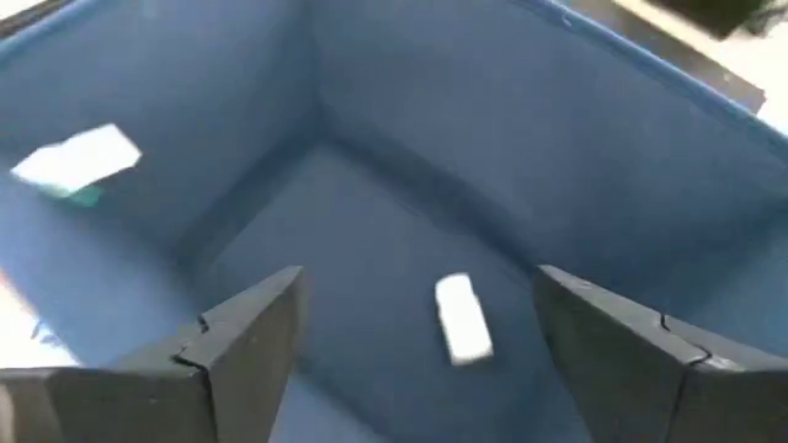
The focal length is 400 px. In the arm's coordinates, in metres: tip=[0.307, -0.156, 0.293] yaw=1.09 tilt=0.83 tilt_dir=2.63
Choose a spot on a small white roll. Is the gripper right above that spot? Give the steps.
Small white roll: pixel (463, 319)
Spot straight below the gripper: (392, 383)
Gap right in the picture ≈ 0.071 m
Gap up in the picture ≈ 0.059 m
Picture right, in the arm's axes = (cos(yaw), sin(yaw)) = (cos(1.09), sin(1.09)) = (0.462, 0.887)
Picture up, in the arm's axes = (-sin(yaw), cos(yaw)) = (-0.887, 0.462)
Move = gap right × picture right + gap up × picture up = 0.071 × (0.462, 0.887) + 0.059 × (-0.887, 0.462) = (-0.020, 0.090) m
New position = tip + move = (0.307, -0.156) + (-0.020, 0.090) = (0.287, -0.066) m
Length of the move = √((-0.020)² + 0.090²) = 0.092 m
Lined up (within 0.02 m)? 0.092 ≥ 0.02, so no
